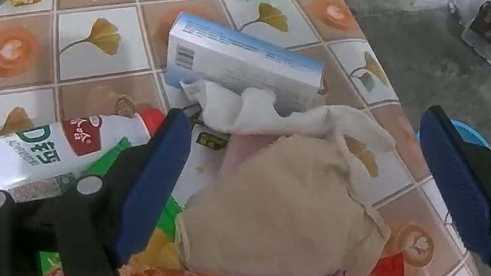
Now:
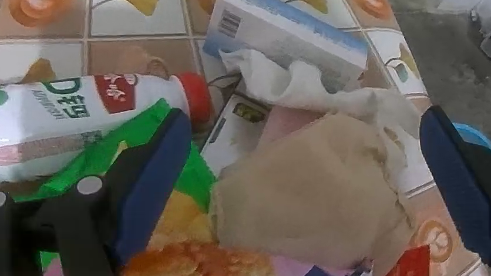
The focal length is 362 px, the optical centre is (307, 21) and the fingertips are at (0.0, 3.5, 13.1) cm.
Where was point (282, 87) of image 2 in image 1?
[234, 117]
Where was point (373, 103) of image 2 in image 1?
[330, 121]
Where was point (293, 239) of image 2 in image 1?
[259, 260]
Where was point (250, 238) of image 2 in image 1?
[216, 262]
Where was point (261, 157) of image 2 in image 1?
[222, 185]
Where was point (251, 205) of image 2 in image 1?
[215, 231]
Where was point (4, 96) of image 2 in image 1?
out of view
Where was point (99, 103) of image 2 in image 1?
[68, 147]
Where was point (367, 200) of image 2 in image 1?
[333, 215]
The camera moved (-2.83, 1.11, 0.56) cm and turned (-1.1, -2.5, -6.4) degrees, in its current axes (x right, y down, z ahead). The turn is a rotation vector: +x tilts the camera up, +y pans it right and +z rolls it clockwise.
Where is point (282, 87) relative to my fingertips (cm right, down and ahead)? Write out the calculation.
Match in image 1: (234, 117)
Lens distortion: small
With the camera's turn undone = (234, 117) rotated by (1.1, 2.5, 6.4) degrees = (241, 101)
Disparity in x = 241 − 282 = -41 px
Pixels from centre = 241 − 307 = -66 px
Depth = (focal length × move right − pixels from centre × move ahead) / disparity = (362 × (-2.83) − (-66) × 0.56) / (-41) = (-1024.46 − (-36.96)) / (-41) = -987.5 / (-41) = 24.1 cm
Right of the camera = (x − centre x) × depth / focal length = (282 − 307) × 24.1 / 362 = -1.7 cm
Down from the camera = (y − centre y) × depth / focal length = (87 − 21) × 24.1 / 362 = 4.4 cm
From the fingertips = (right, down, depth) − fingertips = (-1.7, 4.4, 24.1) − (0.0, 3.5, 13.1) = (-1.7, 0.9, 11.0) cm
Would the fingertips close on that exact spot? no
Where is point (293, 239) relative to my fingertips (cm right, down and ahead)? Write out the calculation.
Match in image 1: (259, 260)
Lens distortion: too large to triangulate
Depth by eye ≈ 17.0 cm
Right of the camera ≈ -0.7 cm
Down from the camera ≈ 11.8 cm
From the fingertips = (right, down, depth) − fingertips = (-0.7, 11.8, 17.0) − (0.0, 3.5, 13.1) = (-0.7, 8.3, 3.9) cm
Would the fingertips close on that exact spot? no
